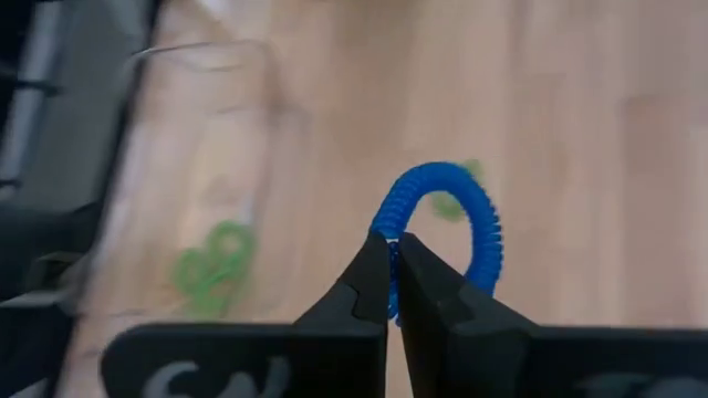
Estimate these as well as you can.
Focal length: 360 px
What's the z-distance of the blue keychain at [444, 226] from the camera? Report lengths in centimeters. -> Somewhere near 34.0 cm.
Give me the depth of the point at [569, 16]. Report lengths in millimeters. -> About 353 mm from the camera.
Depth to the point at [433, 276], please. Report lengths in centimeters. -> About 7.7 cm from the camera.
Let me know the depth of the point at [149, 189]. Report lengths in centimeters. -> The camera is 44.8 cm from the point at [149, 189].
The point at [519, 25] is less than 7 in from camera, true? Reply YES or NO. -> NO.
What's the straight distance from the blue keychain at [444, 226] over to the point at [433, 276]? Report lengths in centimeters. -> 27.2 cm or so.
